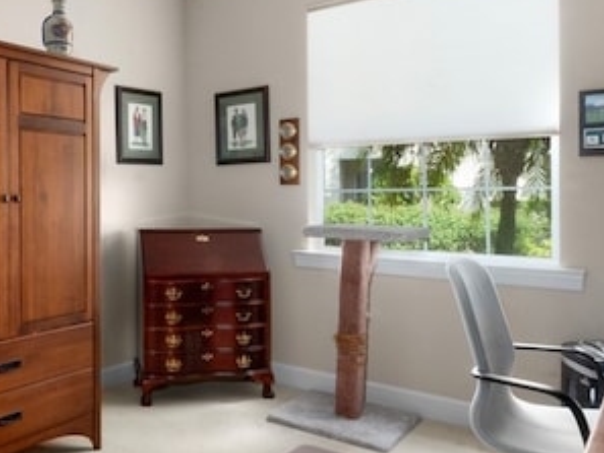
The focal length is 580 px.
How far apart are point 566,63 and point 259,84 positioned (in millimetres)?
1764

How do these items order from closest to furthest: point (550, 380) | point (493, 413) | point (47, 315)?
point (493, 413) → point (47, 315) → point (550, 380)

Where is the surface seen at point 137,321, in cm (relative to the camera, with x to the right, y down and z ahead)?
(-116, 67, 394)

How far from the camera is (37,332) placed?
2492 mm

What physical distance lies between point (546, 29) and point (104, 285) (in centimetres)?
289

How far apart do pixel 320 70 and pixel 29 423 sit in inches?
107

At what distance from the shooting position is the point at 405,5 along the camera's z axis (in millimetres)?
3606

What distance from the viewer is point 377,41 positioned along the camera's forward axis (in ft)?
12.1

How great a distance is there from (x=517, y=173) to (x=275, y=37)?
1.70m

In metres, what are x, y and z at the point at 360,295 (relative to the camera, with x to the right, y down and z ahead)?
(0.29, 0.38, 3.42)

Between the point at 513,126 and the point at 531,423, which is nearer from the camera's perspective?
the point at 531,423

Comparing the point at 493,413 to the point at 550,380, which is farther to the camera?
the point at 550,380

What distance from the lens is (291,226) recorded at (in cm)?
397

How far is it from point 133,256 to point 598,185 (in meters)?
2.67

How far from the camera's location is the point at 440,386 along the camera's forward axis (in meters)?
3.57

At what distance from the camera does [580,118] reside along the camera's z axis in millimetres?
3209

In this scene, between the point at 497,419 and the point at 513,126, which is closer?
the point at 497,419

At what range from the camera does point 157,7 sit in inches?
159

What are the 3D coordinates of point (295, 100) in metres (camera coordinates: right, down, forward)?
(-0.07, -0.83, 3.91)

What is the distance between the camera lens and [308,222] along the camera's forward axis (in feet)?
12.9

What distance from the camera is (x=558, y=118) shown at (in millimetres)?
3290

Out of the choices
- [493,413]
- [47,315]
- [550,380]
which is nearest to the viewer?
[493,413]

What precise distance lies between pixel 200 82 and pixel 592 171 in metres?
2.49
